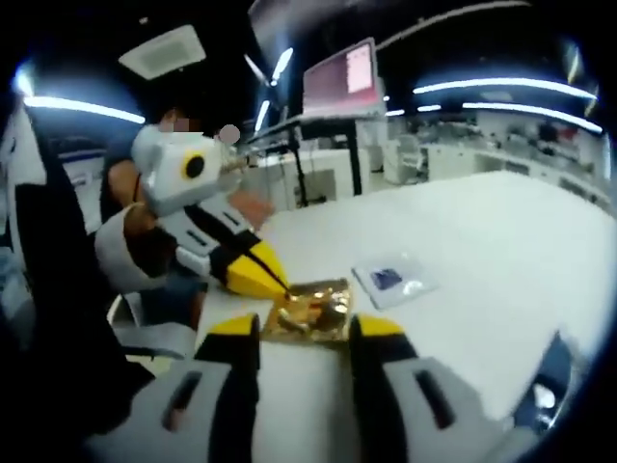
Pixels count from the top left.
Please compare point (x=418, y=237) and point (x=390, y=228) and say which is nearer to the camera.
Answer: Point (x=418, y=237).
Give me the direct distance from point (x=151, y=143) to point (x=418, y=237). In centimetres, please. No need to be exact. Say it as you would aloud.
Answer: Thirty centimetres.
Who's closer to the camera, point (x=408, y=321) or point (x=279, y=301)?
Answer: Point (x=408, y=321).
